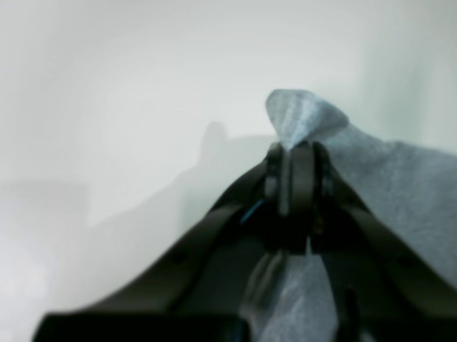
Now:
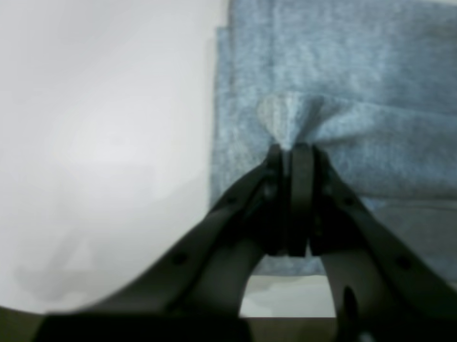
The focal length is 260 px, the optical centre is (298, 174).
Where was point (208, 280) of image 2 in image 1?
on the gripper
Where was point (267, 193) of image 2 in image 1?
on the gripper
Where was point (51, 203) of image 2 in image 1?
out of view
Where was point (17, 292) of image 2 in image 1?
out of view
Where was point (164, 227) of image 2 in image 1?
out of view
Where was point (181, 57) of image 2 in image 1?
out of view
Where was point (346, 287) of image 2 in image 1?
on the gripper
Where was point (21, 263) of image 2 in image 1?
out of view
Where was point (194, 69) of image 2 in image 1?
out of view
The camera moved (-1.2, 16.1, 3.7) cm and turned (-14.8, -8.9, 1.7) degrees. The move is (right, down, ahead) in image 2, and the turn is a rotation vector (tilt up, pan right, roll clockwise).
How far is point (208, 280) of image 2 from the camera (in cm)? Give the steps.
Match in image 1: it moves with the camera, so can't triangulate
Depth ≈ 6.2 cm
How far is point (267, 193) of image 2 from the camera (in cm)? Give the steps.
Match in image 1: it moves with the camera, so can't triangulate
Depth ≈ 9.4 cm
